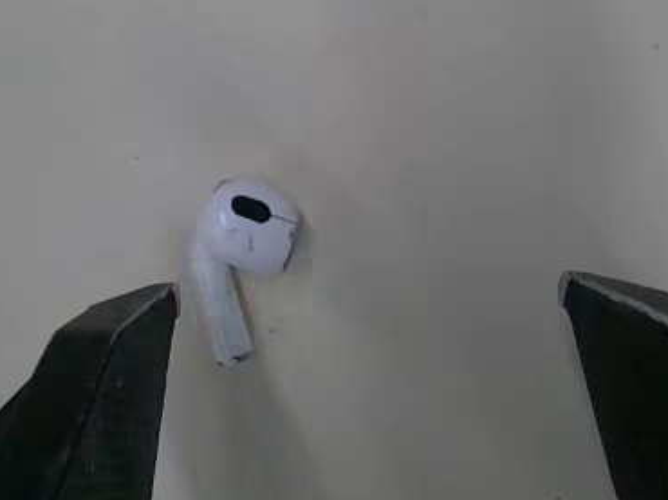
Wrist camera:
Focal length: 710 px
**Question:** Depth estimate for the surface at (246, 183), please. [m]
**Answer:** approx. 0.122 metres

**Question:** Estimate depth: the surface at (244, 166). [m]
**Answer:** approx. 0.125 metres

**Question:** Length of the straight line joining the surface at (313, 100) and the surface at (244, 166) in m?
**Answer:** approx. 0.017 metres

**Question:** Give me the range from the camera to the surface at (313, 100). [m]
**Answer:** approx. 0.124 metres

